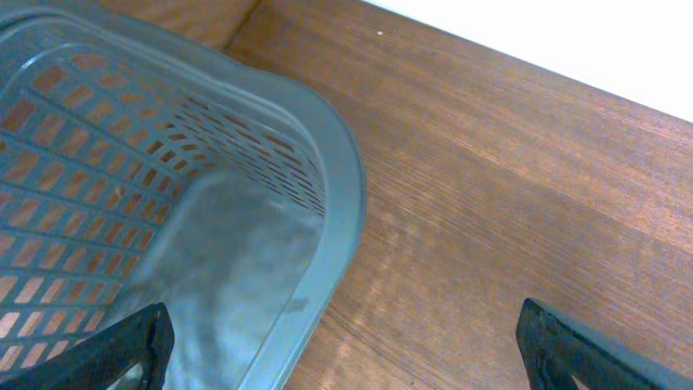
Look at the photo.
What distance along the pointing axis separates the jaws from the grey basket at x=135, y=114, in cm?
27.5 cm
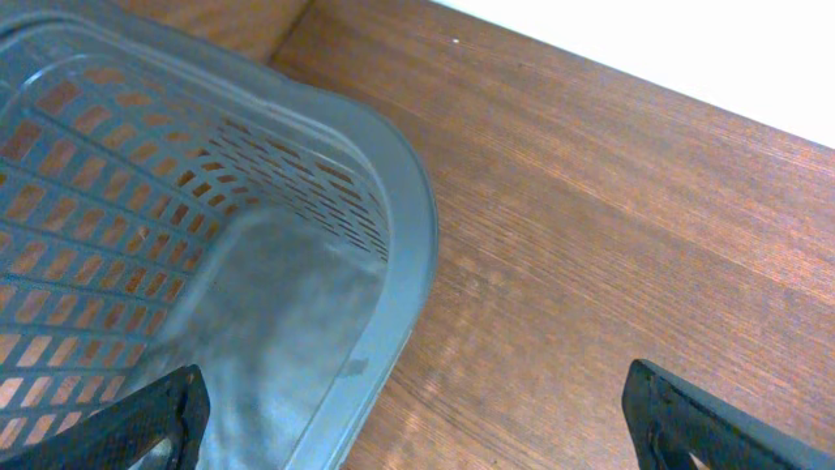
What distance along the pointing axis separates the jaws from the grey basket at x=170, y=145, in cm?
26.4 cm
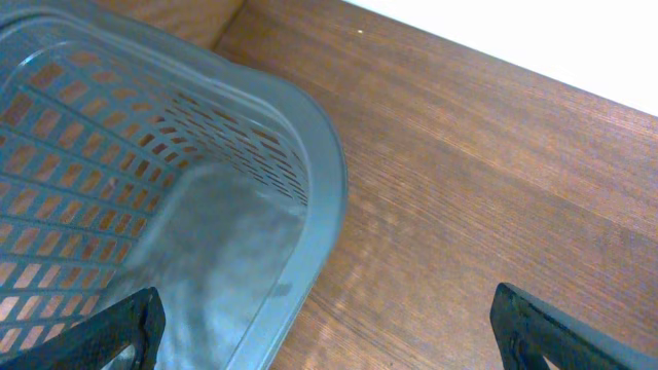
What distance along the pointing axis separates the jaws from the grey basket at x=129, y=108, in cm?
27.5 cm
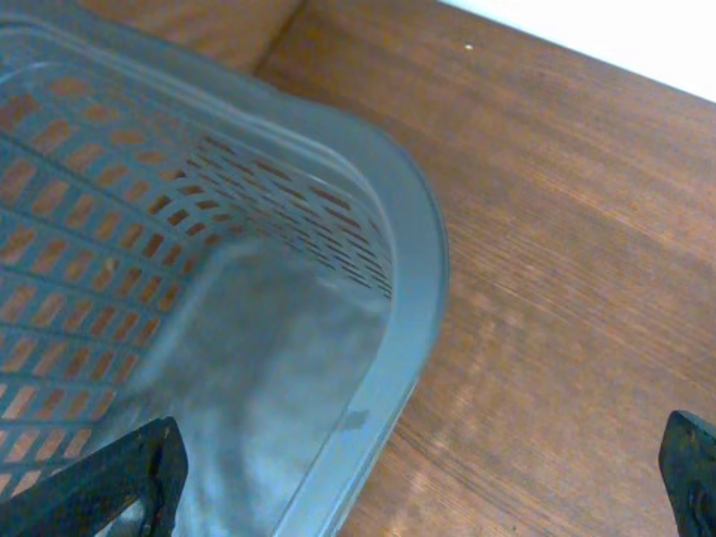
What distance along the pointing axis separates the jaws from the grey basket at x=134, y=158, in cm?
25.8 cm
